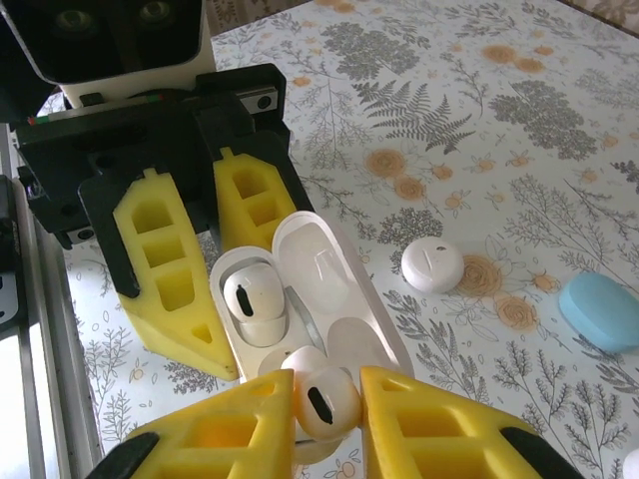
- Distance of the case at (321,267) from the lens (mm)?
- 105 millimetres
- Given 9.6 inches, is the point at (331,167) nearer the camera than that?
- no
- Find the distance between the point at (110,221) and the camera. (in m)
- 0.111 metres
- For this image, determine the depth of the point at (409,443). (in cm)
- 6.0 centimetres
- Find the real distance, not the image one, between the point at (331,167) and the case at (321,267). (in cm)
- 31.0 centimetres
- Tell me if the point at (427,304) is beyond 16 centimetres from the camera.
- yes
